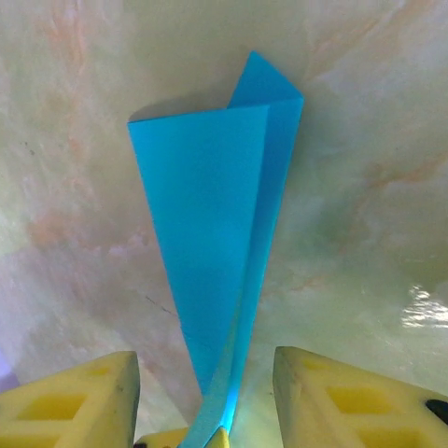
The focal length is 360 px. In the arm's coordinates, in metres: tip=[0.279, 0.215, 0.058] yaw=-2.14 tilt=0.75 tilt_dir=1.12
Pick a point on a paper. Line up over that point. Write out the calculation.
Paper: pixel (214, 167)
Spot straight below the gripper: (297, 281)
Gap right in the image ≈ -0.033 m
Gap up in the image ≈ 0.033 m
Image right, in the arm's axes = (cos(yaw), sin(yaw)) = (cos(-2.14), sin(-2.14)) = (-0.539, -0.842)
Image up, in the arm's axes = (-sin(yaw), cos(yaw)) = (0.842, -0.539)
Move = gap right × image right + gap up × image up = -0.033 × (-0.539, -0.842) + 0.033 × (0.842, -0.539) = (0.046, 0.010) m
Goal = tip + move = (0.279, 0.215) + (0.046, 0.010) = (0.325, 0.225) m
Length of the move = √(0.046² + 0.010²) = 0.047 m
Lined up to begin with (within 0.02 m)? 0.047 ≥ 0.02, so no
